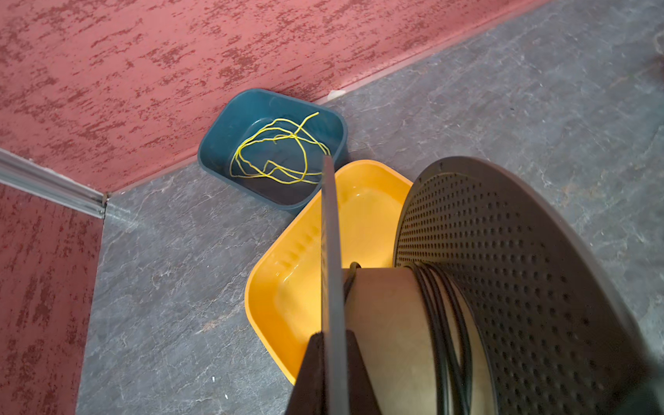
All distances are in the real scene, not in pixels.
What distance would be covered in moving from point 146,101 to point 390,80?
421 mm

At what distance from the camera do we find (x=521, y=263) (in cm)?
9.0

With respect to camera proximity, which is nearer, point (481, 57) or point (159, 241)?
point (481, 57)

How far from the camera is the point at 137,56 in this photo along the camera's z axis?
371 mm

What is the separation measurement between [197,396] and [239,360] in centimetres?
7.2

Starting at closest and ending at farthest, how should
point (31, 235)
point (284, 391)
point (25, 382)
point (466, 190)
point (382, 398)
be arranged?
1. point (382, 398)
2. point (466, 190)
3. point (284, 391)
4. point (25, 382)
5. point (31, 235)

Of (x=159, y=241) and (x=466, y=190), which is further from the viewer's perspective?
(x=159, y=241)

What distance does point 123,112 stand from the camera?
0.438 m

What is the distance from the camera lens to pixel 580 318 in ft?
0.232

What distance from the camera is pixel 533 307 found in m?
0.085

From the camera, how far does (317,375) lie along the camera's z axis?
0.248ft

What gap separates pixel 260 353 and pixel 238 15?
0.437m

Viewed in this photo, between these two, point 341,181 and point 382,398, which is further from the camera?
point 341,181

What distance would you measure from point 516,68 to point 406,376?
489mm

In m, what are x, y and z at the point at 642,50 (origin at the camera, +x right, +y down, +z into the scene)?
(0.445, -0.210, 0.370)

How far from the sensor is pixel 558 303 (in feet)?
0.252

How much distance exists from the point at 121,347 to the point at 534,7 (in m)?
0.864

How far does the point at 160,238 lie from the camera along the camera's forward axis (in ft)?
1.579

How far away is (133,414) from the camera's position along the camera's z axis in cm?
37.9

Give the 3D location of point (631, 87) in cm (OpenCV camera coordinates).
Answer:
(41.1, -15.5, 35.6)

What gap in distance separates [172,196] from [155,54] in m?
0.239

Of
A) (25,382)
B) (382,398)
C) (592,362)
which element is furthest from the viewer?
(25,382)

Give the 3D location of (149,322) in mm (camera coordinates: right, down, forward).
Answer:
(-291, 170, 425)
